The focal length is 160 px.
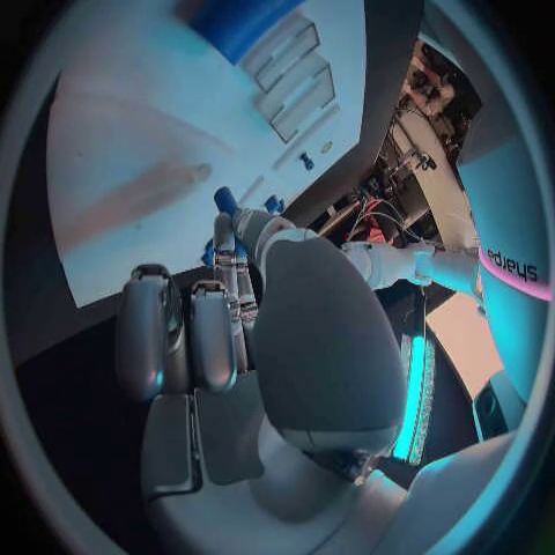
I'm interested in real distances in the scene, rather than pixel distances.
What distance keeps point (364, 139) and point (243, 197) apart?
0.30 m

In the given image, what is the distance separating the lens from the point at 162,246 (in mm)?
173

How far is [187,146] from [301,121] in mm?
110

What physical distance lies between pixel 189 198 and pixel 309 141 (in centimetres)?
16.3

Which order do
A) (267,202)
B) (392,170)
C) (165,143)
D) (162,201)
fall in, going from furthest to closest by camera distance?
(392,170)
(267,202)
(162,201)
(165,143)

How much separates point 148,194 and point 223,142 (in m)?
0.08

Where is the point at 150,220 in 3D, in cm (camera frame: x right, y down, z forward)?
(-12.4, -4.6, 12.5)

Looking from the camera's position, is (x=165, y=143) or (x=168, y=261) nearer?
(x=165, y=143)

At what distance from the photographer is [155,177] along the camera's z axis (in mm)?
96

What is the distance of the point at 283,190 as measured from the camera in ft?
0.86

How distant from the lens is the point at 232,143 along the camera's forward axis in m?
0.12

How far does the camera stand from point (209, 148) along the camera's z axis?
11.3cm

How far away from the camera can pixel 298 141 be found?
17.2 cm

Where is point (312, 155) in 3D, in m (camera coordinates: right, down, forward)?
(0.062, -0.153, 0.212)

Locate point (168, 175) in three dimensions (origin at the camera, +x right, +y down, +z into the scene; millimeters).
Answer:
(-90, -69, 104)

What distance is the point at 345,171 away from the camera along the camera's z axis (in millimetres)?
376

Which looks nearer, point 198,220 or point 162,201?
point 162,201

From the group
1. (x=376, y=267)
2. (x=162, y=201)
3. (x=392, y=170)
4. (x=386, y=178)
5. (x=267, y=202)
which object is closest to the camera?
(x=162, y=201)

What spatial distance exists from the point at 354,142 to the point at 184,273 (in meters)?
0.43

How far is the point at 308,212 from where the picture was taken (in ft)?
1.69

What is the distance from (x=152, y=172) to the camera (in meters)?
0.09

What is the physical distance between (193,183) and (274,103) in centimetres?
9.6
